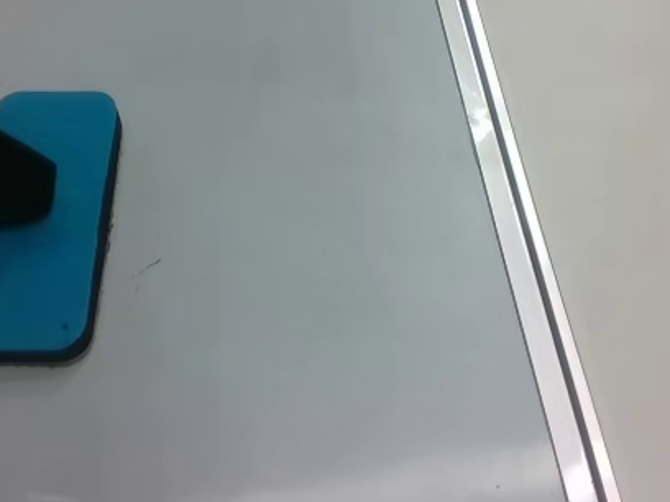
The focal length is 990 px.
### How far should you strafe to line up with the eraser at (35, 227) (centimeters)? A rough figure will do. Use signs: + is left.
11

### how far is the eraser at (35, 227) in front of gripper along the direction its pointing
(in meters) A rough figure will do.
0.26

